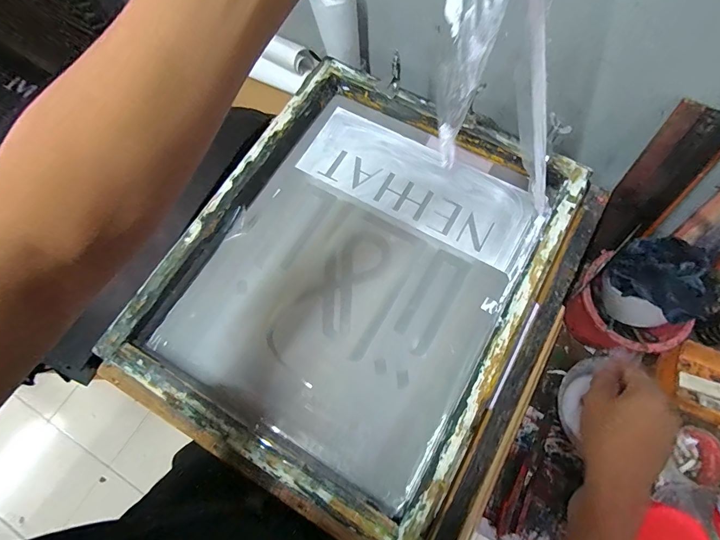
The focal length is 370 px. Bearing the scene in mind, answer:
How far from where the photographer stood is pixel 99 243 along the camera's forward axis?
229 millimetres

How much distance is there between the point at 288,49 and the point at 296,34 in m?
0.036

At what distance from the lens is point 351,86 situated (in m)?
0.600

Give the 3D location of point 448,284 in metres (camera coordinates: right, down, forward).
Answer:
(0.126, 0.022, 0.510)

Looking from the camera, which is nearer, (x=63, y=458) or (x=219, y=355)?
(x=219, y=355)

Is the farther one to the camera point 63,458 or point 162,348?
point 63,458

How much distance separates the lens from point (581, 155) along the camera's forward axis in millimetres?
645

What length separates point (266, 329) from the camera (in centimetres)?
50.9

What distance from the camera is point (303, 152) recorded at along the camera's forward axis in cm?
61.0

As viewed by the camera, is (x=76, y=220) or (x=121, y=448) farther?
(x=121, y=448)

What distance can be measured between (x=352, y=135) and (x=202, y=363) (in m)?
0.415

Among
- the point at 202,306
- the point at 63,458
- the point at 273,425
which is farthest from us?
the point at 63,458

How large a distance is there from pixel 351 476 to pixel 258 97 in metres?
0.764

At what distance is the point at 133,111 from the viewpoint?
20.7 centimetres

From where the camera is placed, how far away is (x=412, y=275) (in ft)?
1.709

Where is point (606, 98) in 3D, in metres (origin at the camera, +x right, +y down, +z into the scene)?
(0.399, -0.276, 0.581)

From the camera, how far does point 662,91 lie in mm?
546

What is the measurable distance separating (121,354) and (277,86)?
69.0 cm

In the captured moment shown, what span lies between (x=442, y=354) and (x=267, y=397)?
9.29 inches

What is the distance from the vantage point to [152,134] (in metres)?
0.215

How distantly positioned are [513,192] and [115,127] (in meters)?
0.503

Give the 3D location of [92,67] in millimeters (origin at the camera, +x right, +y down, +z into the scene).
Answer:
(-137, -104, 200)

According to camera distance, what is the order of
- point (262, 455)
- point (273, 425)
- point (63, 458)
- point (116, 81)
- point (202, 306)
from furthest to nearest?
point (63, 458) → point (202, 306) → point (273, 425) → point (262, 455) → point (116, 81)
